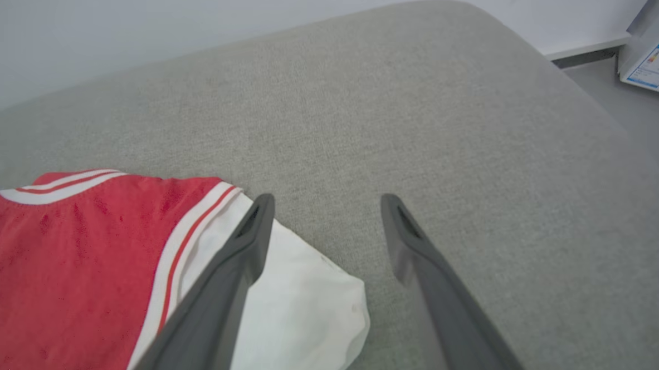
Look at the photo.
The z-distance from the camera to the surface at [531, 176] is 7.4 inches.
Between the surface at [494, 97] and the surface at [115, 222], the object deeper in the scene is the surface at [494, 97].
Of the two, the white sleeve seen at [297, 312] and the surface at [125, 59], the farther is the surface at [125, 59].
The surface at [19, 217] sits 6.7 inches from the camera.
